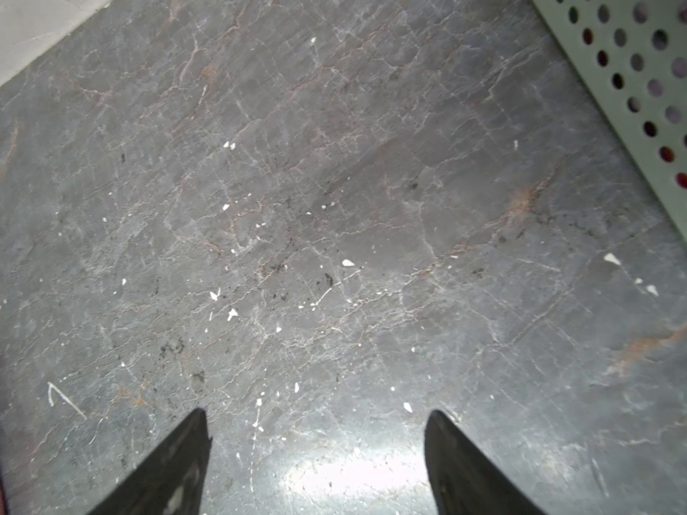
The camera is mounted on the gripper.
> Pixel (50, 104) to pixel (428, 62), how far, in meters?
Roughly 0.427 meters.
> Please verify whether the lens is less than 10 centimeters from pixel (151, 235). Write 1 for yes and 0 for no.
0
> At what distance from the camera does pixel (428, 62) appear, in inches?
Roughly 8.6 inches.
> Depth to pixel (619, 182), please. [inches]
Roughly 7.4 inches.
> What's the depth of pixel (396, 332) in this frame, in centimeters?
Roughly 21.4 centimeters.
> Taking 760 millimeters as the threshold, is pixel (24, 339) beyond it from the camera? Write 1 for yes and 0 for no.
0
